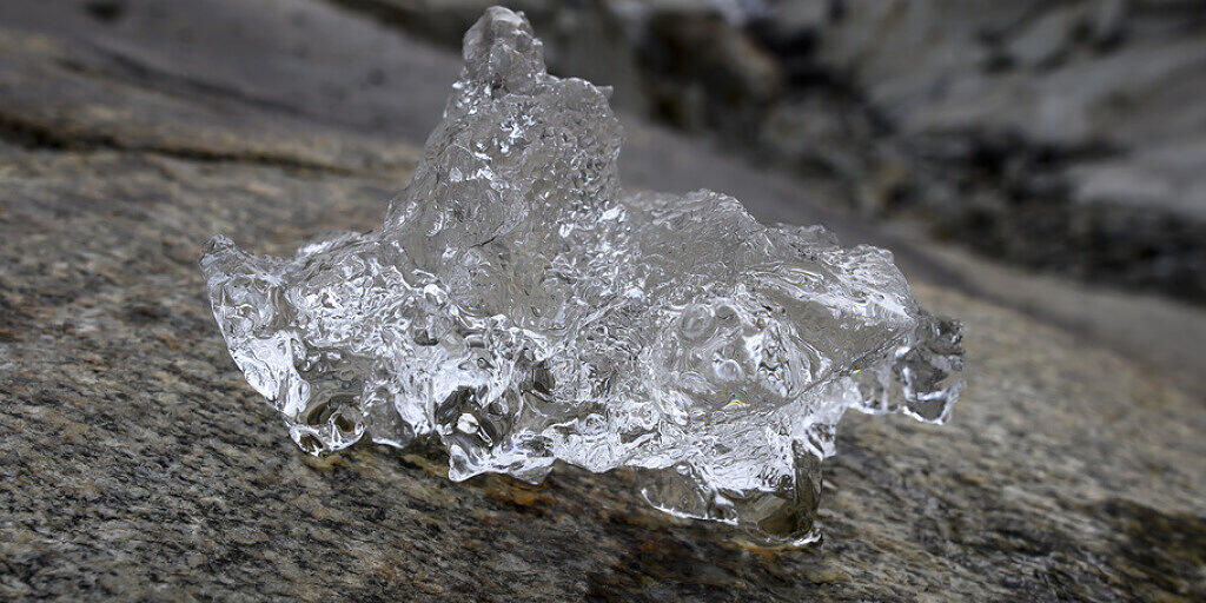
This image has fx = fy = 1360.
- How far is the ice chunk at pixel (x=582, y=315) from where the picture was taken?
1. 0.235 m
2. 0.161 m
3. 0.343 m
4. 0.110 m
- 3. 0.343 m
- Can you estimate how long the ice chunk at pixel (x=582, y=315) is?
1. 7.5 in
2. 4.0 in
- 1. 7.5 in
